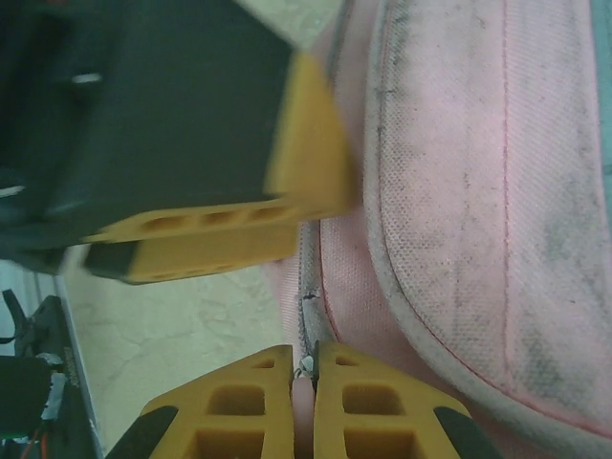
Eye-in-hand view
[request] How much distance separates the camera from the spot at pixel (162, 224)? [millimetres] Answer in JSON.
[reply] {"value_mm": 75}
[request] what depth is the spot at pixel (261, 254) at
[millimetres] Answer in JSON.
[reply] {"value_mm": 140}
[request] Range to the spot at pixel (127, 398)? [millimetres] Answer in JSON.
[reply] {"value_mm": 281}
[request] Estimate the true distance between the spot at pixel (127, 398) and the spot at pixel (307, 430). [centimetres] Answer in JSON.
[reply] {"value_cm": 26.9}
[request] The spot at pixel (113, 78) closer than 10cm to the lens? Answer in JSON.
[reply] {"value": true}
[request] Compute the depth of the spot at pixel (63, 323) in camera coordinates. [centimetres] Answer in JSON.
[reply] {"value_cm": 36.3}
